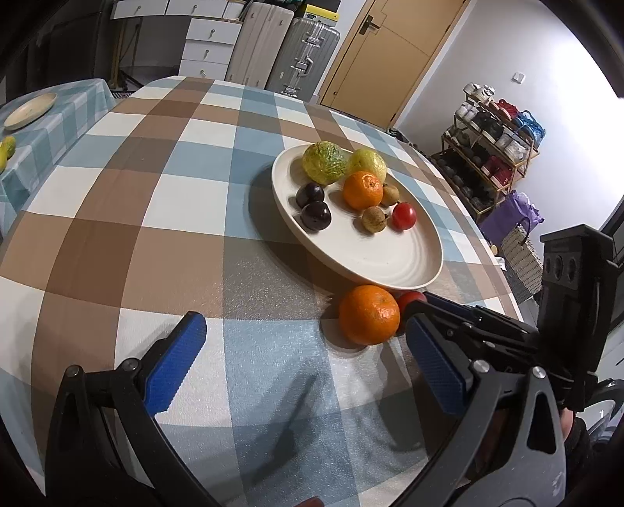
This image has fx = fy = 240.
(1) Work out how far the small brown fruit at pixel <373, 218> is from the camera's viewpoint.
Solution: 24.1 cm
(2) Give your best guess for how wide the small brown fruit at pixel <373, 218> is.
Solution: 2.8 cm
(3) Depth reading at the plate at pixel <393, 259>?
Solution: 24.3 cm
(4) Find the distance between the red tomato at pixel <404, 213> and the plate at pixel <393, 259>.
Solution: 6.5 cm
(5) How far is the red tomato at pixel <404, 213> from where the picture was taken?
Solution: 27.1 cm
